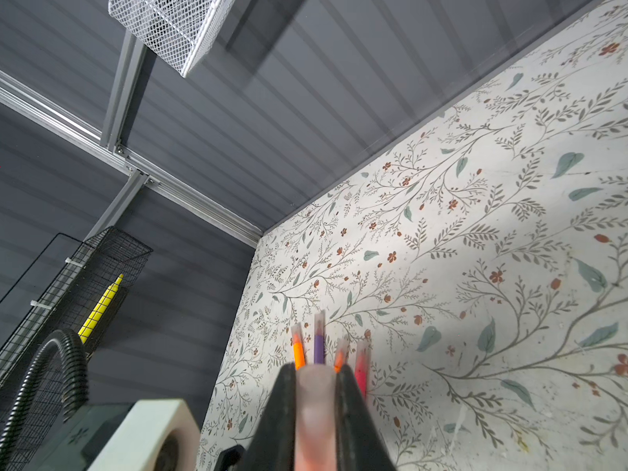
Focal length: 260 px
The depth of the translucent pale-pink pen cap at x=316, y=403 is 7.4 cm.
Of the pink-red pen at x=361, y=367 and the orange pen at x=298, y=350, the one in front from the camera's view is the pink-red pen.
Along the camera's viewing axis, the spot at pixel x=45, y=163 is 60.9 cm out.
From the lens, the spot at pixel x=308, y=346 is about 44.8 cm away.
